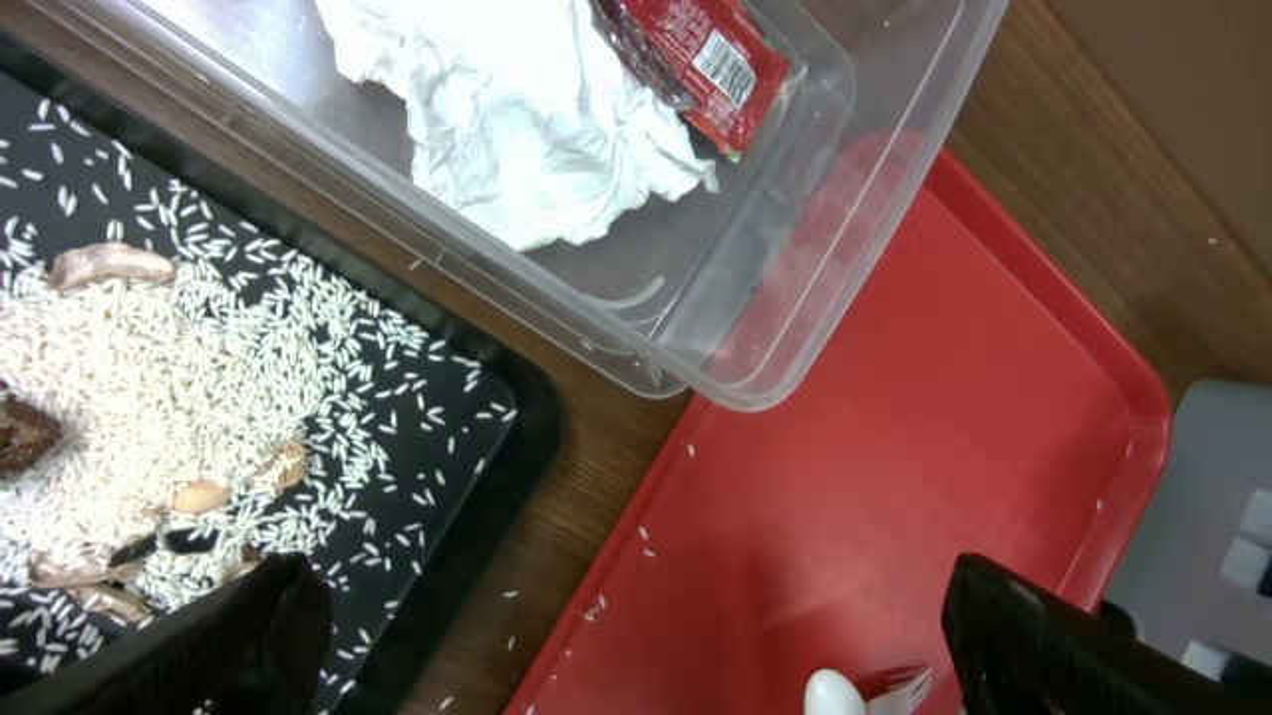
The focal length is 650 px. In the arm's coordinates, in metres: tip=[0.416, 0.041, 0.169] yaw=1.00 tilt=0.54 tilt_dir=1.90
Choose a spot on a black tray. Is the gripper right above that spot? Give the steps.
Black tray: pixel (497, 463)
Spot straight below the gripper: (481, 423)
Offset right in the image ≈ 0.006 m
Offset up in the image ≈ -0.017 m
Image right, in the arm's axes = (cos(yaw), sin(yaw)) = (cos(1.00), sin(1.00)) = (0.540, 0.841)
Image up, in the arm's axes = (-sin(yaw), cos(yaw)) = (-0.841, 0.540)
Move = offset right · image right + offset up · image up = 0.006 · (0.540, 0.841) + (-0.017) · (-0.841, 0.540) = (0.018, -0.004) m
New position = tip + move = (0.416, 0.041) + (0.018, -0.004) = (0.434, 0.037) m
Distance to move = √(0.018² + (-0.004)²) = 0.018 m
Lined up (within 0.02 m)? 0.018 < 0.02, so yes
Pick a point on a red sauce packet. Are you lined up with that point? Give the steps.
Red sauce packet: pixel (704, 32)
Spot straight below the gripper: (481, 423)
Offset right in the image ≈ 0.087 m
Offset up in the image ≈ 0.161 m
Image right, in the arm's axes = (cos(yaw), sin(yaw)) = (cos(1.00), sin(1.00)) = (0.540, 0.841)
Image up, in the arm's axes = (-sin(yaw), cos(yaw)) = (-0.841, 0.540)
Move = offset right · image right + offset up · image up = 0.087 · (0.540, 0.841) + 0.161 · (-0.841, 0.540) = (-0.088, 0.160) m
New position = tip + move = (0.416, 0.041) + (-0.088, 0.160) = (0.328, 0.201) m
Distance to move = √((-0.088)² + 0.160²) = 0.183 m
Lined up (within 0.02 m)? 0.183 ≥ 0.02, so no
